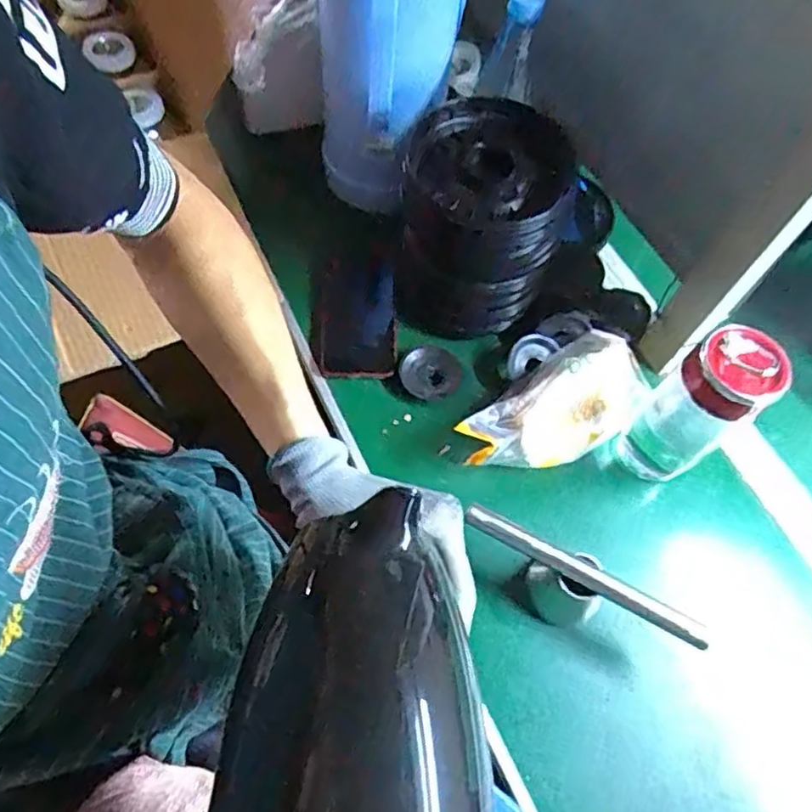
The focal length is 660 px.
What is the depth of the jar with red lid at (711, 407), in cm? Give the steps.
Opposite edges: (620, 464), (777, 341)
Real size across the line of sight ≈ 16.8 cm
Size in pixels = √((777 − 620)² + (464 − 341)²) = 199 px
Distance = focal length × real size / size in pixels = 660 × 16.8 / 199 = 55.7 cm
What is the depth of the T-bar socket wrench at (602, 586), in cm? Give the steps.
Opposite edges: (465, 511), (707, 639)
Real size across the line of sight ≈ 22.4 cm
Size in pixels = √((707 − 465)² + (639 − 511)²) = 274 px
Distance = focal length × real size / size in pixels = 660 × 22.4 / 274 = 54.0 cm
